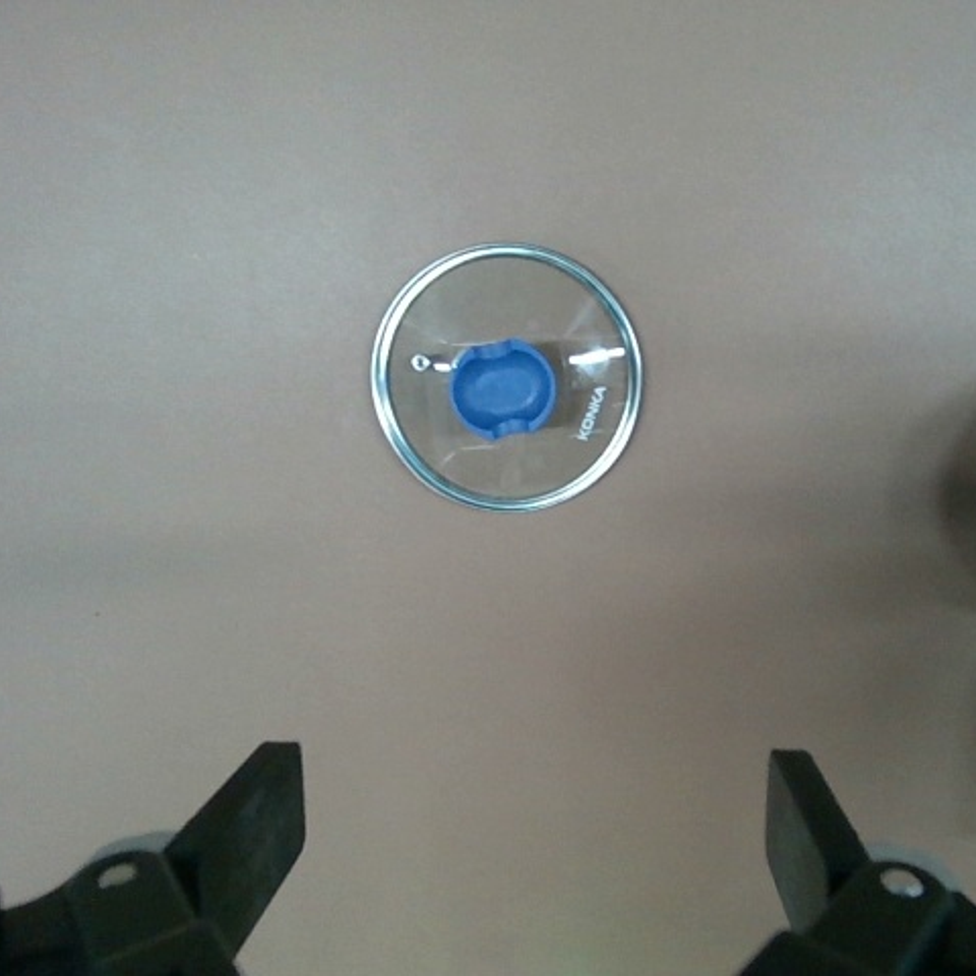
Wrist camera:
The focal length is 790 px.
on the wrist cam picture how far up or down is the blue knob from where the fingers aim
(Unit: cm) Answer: Roughly 10.3 cm up.
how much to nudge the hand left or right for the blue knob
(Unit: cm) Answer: That's 3.7 cm left.
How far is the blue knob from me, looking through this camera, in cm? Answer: About 46.2 cm from the camera.
